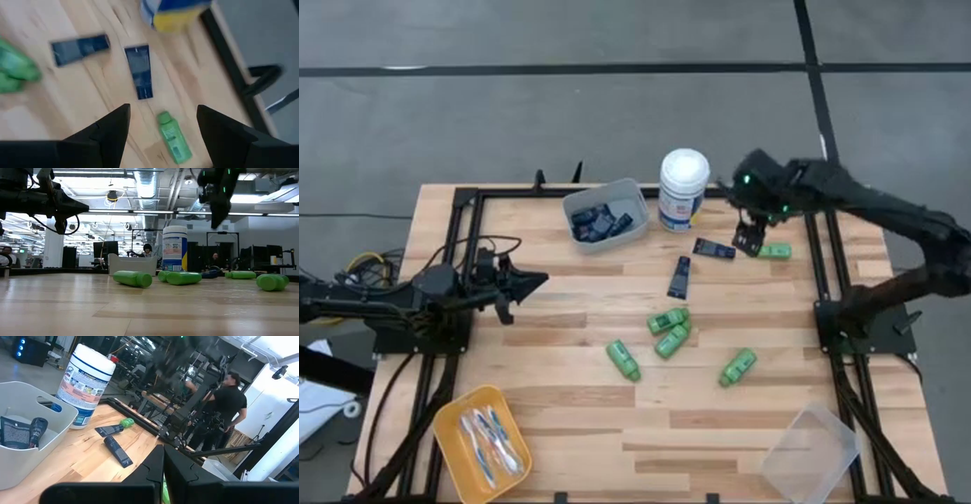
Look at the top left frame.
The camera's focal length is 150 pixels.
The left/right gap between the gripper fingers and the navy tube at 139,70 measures 1 inch left.
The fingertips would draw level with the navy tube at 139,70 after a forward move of 7 inches.
